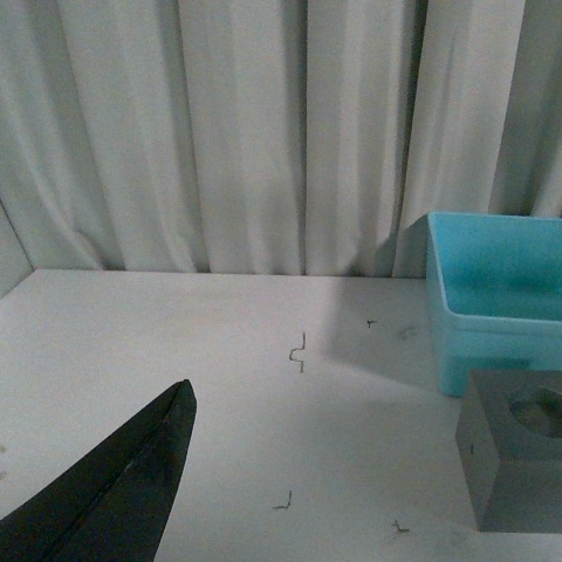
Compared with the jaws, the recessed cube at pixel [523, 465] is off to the right.
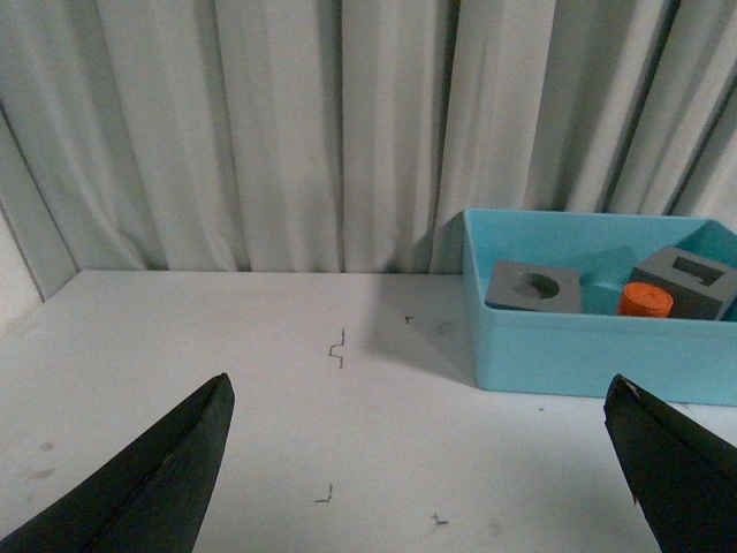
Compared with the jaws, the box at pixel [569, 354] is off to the right.
